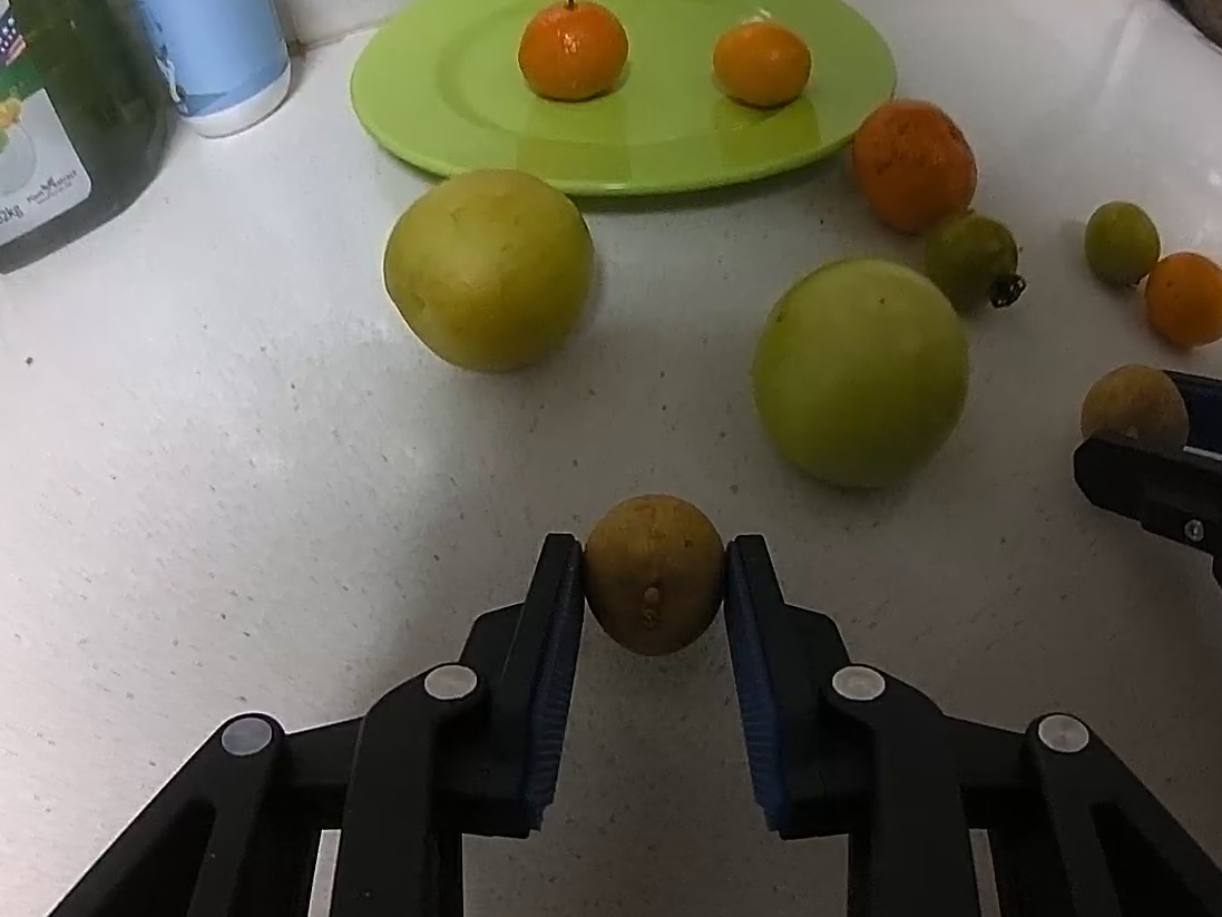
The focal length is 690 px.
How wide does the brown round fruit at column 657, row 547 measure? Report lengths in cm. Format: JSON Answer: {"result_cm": 2.3}
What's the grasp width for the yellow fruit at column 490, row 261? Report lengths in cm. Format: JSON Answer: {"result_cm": 4.7}
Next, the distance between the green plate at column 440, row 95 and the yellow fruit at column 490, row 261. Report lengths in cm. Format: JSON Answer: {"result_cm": 13.7}
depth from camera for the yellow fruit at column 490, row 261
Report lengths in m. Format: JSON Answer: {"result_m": 0.140}
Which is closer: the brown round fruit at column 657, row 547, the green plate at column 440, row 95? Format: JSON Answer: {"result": "brown round fruit"}
